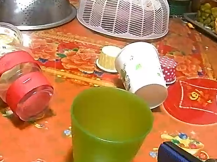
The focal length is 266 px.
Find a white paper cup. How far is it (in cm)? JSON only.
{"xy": [141, 72], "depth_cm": 34.7}
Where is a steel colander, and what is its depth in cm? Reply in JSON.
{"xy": [26, 3], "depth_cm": 55.0}
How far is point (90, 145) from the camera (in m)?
0.216
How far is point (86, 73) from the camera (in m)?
0.433
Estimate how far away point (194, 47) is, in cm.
56.5
